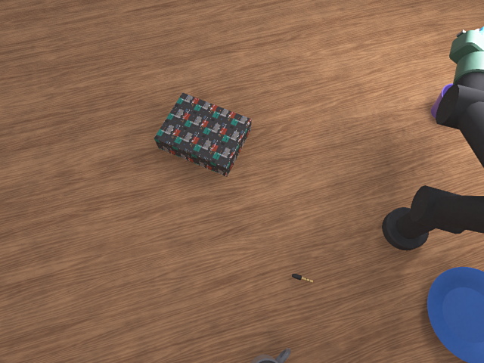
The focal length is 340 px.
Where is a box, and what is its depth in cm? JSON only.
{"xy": [203, 134], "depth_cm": 89.3}
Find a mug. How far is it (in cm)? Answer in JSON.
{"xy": [266, 357], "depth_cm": 69.1}
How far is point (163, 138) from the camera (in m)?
0.887
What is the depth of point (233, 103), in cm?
100.0
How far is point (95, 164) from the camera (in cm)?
92.1
